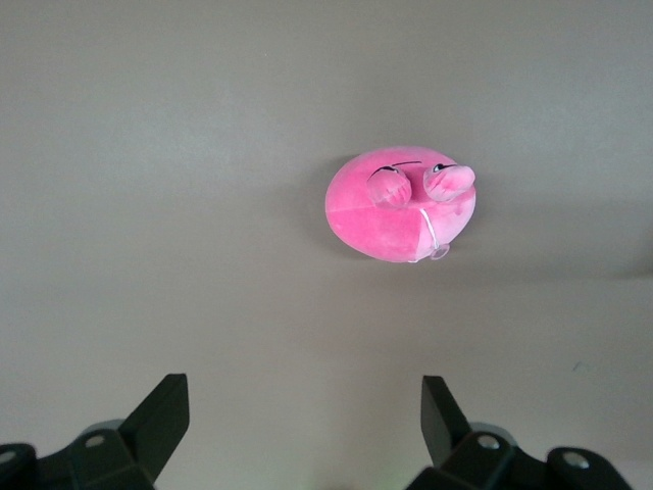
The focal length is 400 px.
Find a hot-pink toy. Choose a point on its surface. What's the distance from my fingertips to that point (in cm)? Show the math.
Where the fingertips would meet: pixel (304, 399), depth: about 16.4 cm
Hot-pink toy: pixel (400, 201), depth: about 39.5 cm
Forward = object depth - fingertip depth = 39.5 - 16.4 = 23.1 cm
Right of the fingertips: about 8.1 cm
Down from the fingertips: about -11.0 cm
Total distance = sqrt(forward^2 + right^2 + down^2) = sqrt(23.1^2 + 8.1^2 + (-11.0)^2) = 26.8 cm
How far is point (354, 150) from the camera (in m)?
0.567
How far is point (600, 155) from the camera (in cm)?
56.1
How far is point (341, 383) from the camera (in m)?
0.638
